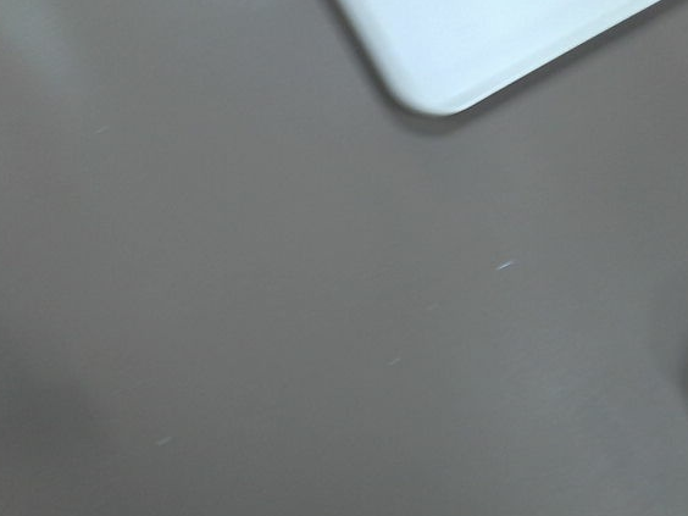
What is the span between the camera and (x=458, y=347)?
12.96 inches

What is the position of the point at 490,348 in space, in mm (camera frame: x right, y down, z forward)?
(86, 53, 333)

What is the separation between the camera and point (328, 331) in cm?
31.7

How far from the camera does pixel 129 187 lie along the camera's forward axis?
1.010ft

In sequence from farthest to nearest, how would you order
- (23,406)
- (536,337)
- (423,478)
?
(536,337) > (423,478) > (23,406)

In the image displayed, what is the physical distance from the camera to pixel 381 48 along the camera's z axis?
0.343 meters

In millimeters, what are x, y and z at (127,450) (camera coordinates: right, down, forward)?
(-110, 98, 291)

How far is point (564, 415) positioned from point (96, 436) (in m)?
0.260

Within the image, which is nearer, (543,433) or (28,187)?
(28,187)

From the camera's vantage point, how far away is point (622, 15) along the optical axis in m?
0.374

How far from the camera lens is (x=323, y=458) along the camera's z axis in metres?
0.308

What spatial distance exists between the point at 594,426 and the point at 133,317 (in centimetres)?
27.2

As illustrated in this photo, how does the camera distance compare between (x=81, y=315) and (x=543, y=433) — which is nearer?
(x=81, y=315)

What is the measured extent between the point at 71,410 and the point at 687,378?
35.9cm

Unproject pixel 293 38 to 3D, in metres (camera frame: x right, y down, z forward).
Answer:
(-0.030, -0.130, 0.335)

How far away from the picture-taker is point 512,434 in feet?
1.077

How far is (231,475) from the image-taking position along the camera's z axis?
11.74 inches

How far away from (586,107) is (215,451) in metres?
0.307

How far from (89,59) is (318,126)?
0.130 m

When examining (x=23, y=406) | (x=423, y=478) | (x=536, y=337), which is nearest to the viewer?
(x=23, y=406)

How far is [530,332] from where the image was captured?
1.110 feet

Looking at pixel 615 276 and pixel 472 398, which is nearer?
pixel 472 398

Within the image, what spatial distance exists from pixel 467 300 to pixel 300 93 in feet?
0.513
